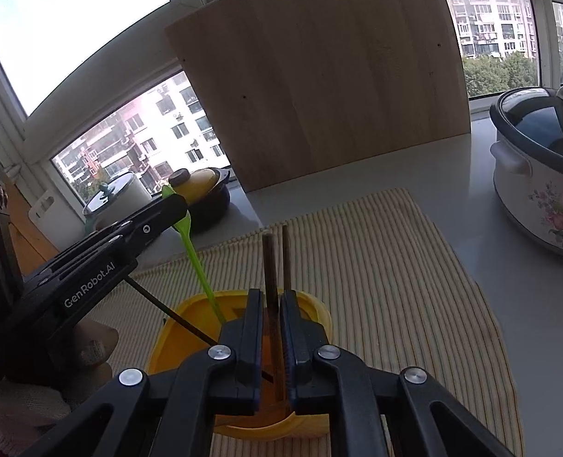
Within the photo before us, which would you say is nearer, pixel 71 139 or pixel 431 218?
pixel 431 218

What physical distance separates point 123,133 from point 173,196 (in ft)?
2.146

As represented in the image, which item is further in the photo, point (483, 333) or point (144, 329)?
point (144, 329)

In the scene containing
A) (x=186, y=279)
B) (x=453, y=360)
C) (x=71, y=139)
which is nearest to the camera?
(x=453, y=360)

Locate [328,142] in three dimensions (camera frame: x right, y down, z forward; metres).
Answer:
(0.101, -0.181, 0.578)

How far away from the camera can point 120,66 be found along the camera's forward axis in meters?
0.489

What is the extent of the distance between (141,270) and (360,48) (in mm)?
637

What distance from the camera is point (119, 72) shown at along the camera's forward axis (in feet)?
1.633

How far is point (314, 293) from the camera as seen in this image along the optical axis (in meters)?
0.370

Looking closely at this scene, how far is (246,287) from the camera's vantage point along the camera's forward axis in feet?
1.346

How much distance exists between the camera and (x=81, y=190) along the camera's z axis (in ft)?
2.560

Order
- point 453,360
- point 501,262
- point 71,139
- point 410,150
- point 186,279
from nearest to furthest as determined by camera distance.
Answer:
point 453,360 → point 501,262 → point 186,279 → point 410,150 → point 71,139

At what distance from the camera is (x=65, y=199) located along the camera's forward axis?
742 mm

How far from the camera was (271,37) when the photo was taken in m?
0.447

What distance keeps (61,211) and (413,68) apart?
105.1cm

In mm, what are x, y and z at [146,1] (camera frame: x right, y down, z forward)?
(-289, -504, 424)

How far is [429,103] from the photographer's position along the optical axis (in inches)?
19.93

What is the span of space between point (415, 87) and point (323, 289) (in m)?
0.448

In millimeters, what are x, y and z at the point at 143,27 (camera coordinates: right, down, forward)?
(-287, -426, 438)

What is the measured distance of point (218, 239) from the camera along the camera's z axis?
1.786ft

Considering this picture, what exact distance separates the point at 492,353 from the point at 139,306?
546 mm

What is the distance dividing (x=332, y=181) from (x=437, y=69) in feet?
1.118
